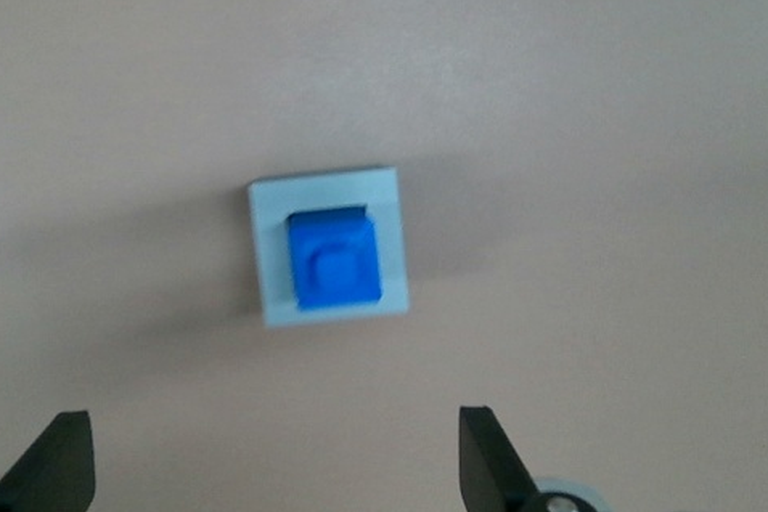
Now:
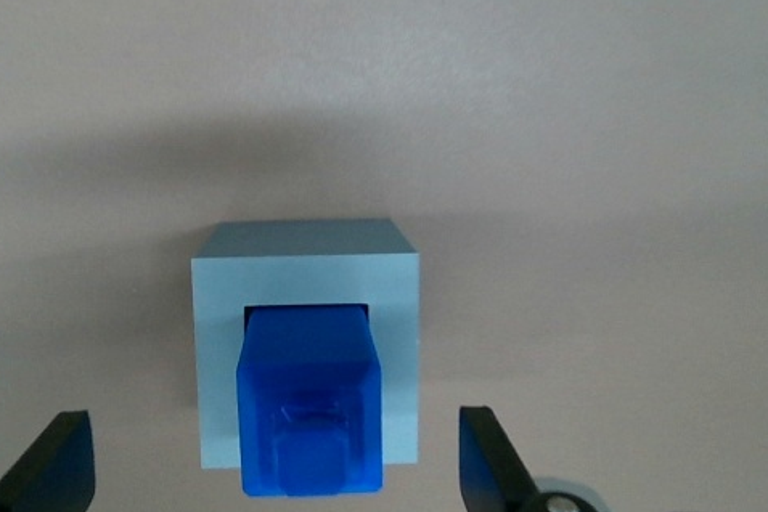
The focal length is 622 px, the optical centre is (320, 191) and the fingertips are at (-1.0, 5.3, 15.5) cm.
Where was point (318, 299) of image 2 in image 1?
[333, 204]
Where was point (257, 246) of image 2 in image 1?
[290, 179]
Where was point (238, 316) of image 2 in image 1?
[283, 222]
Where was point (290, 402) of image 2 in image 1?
[321, 247]
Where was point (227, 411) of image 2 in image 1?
[282, 286]
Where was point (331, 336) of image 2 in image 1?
[343, 218]
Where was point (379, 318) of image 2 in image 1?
[373, 212]
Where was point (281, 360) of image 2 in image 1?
[314, 227]
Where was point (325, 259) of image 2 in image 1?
[336, 178]
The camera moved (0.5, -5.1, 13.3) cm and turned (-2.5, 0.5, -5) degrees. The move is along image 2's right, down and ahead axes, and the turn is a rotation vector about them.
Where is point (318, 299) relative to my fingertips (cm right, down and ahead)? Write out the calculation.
Same point in image 1: (333, 204)
Lens distortion: small
Corrected for the turn = (333, 204) rotated by (2.5, -0.5, 5) degrees = (328, 178)
Parallax in y = 178 − 299 = -121 px
Pixels from centre = 178 − 191 = -13 px
Depth = (focal length × move down − pixels from centre × move ahead) / parallax = (622 × (-5.1) − (-13) × 13.3) / (-121) = (-3172.2 − (-172.9)) / (-121) = -2999.3 / (-121) = 24.8 cm
Right of the camera = (x − centre x) × depth / focal length = (318 − 320) × 24.8 / 622 = -0.1 cm
Down from the camera = (y − centre y) × depth / focal length = (299 − 191) × 24.8 / 622 = 4.3 cm
Offset = (right, down, depth) − fingertips = (-0.1, 4.3, 24.8) − (-1.0, 5.3, 15.5) = (0.9, -1.0, 9.3) cm
Is that point where the fingertips would close? no
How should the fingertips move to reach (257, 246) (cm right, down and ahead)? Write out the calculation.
Same point in image 1: (290, 179)
Lens distortion: small
Corrected for the turn = (290, 179) rotated by (2.5, -0.5, 5) degrees = (287, 149)
Parallax in y = 149 − 246 = -97 px
Pixels from centre = 149 − 191 = -42 px
Depth = (focal length × move down − pixels from centre × move ahead) / parallax = (622 × (-5.1) − (-42) × 13.3) / (-97) = (-3172.2 − (-558.6)) / (-97) = -2613.6 / (-97) = 26.9 cm
Right of the camera = (x − centre x) × depth / focal length = (257 − 320) × 26.9 / 622 = -2.7 cm
Down from the camera = (y − centre y) × depth / focal length = (246 − 191) × 26.9 / 622 = 2.4 cm
Offset = (right, down, depth) − fingertips = (-2.7, 2.4, 26.9) − (-1.0, 5.3, 15.5) = (-1.7, -2.9, 11.4) cm
Is that point where the fingertips would close? no
